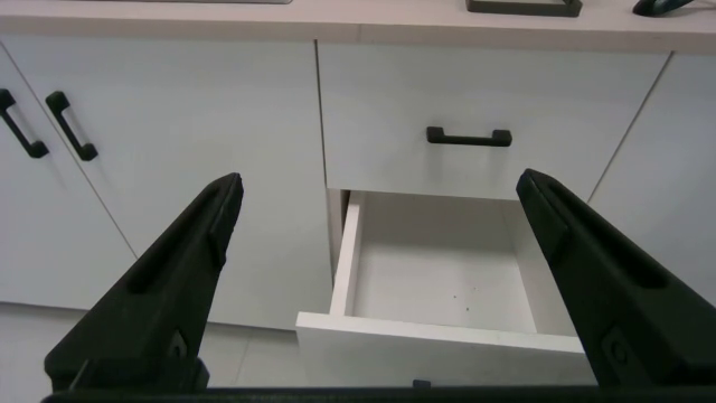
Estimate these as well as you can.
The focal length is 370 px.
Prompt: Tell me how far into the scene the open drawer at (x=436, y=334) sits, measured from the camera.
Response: 355 mm.

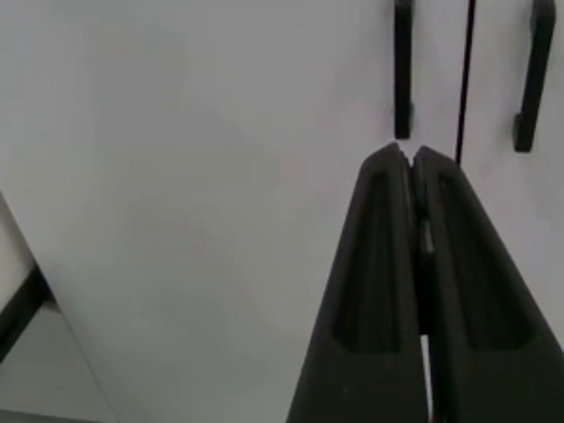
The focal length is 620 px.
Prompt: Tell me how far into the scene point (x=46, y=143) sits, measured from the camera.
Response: 491 mm.

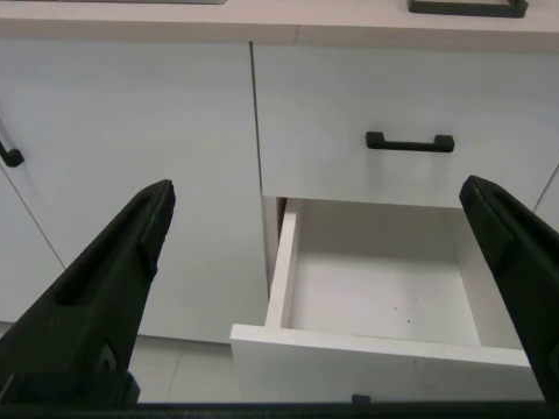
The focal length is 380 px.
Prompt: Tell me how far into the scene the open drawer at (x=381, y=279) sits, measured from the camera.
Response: 629 mm.

